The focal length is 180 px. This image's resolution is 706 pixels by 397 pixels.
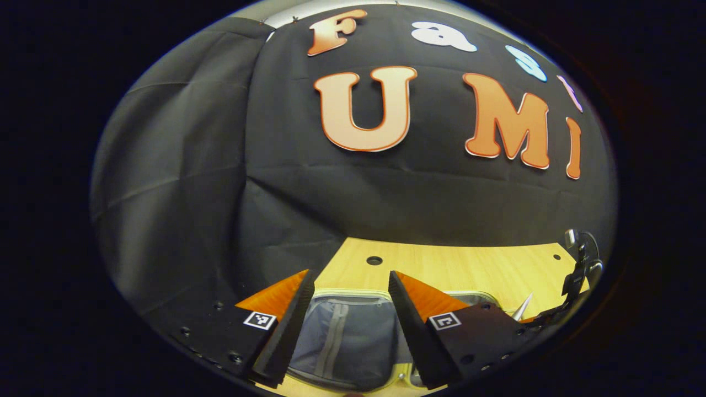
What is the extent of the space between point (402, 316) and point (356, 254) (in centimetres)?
58.8

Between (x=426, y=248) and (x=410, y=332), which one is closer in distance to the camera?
(x=410, y=332)

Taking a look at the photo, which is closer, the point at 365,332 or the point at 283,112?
the point at 365,332

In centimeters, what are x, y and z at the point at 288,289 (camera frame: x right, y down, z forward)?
(-4.5, 7.0, 10.5)

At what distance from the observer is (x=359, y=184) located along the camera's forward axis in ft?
1.914

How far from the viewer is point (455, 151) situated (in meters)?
0.455

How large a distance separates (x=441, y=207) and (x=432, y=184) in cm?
10.2

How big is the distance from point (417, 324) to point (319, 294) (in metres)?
0.382

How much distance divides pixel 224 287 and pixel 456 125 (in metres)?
1.123

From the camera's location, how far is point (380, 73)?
0.384 meters

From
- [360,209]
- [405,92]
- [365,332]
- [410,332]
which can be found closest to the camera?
[410,332]

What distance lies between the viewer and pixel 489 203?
1.626 ft

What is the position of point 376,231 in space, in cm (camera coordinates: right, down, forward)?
(9.2, 12.4, 66.8)

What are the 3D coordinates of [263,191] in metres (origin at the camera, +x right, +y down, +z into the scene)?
(-0.378, -0.054, 0.680)

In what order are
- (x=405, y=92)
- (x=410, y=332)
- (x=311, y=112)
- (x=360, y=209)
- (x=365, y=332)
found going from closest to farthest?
(x=410, y=332)
(x=365, y=332)
(x=405, y=92)
(x=311, y=112)
(x=360, y=209)

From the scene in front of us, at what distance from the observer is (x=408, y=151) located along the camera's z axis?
1.617ft

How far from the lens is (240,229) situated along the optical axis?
0.659 meters

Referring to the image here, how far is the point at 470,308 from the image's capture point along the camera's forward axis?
2.48 inches

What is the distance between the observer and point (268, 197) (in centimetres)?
68.5

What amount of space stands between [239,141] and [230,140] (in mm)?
46

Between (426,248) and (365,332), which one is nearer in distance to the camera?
(365,332)

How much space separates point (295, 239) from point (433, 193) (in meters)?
0.601

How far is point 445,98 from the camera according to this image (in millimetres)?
381
